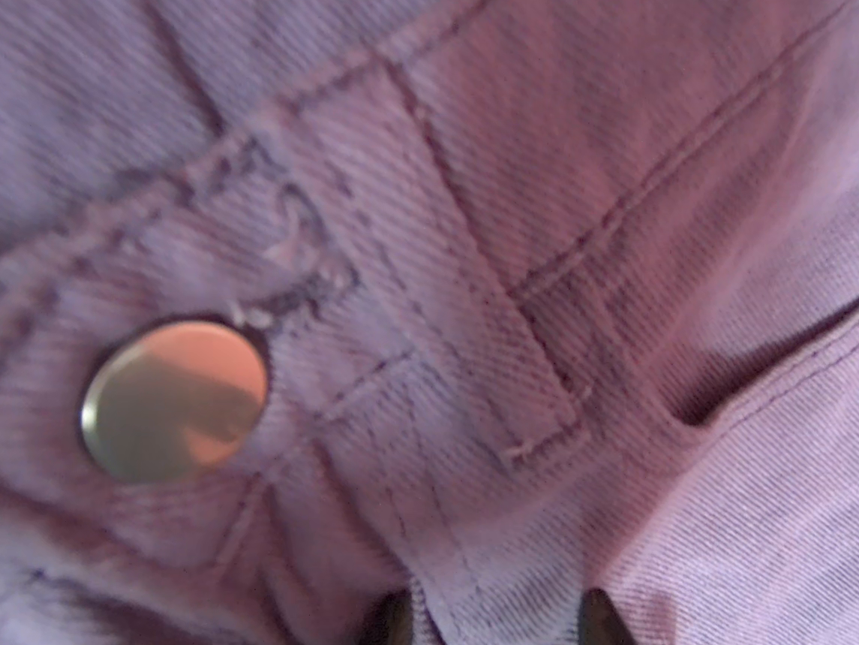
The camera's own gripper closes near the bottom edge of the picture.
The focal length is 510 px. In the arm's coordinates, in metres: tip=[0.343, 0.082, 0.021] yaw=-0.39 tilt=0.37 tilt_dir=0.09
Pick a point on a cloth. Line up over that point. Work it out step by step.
Cloth: at (618, 173)
Spot straight below the gripper: (490, 621)
Gap right in the picture ≈ 0.024 m
Gap up in the picture ≈ 0.076 m
Picture right, in the arm's axes = (cos(yaw), sin(yaw)) = (cos(-0.39), sin(-0.39)) = (0.925, -0.380)
Picture up, in the arm's axes = (-sin(yaw), cos(yaw)) = (0.380, 0.925)
Move = gap right × picture right + gap up × picture up = 0.024 × (0.925, -0.380) + 0.076 × (0.380, 0.925) = (0.051, 0.061) m
New position = tip + move = (0.343, 0.082) + (0.051, 0.061) = (0.394, 0.143) m
Length of the move = √(0.051² + 0.061²) = 0.080 m
Lined up to begin with (within 0.02 m)? 0.080 ≥ 0.02, so no
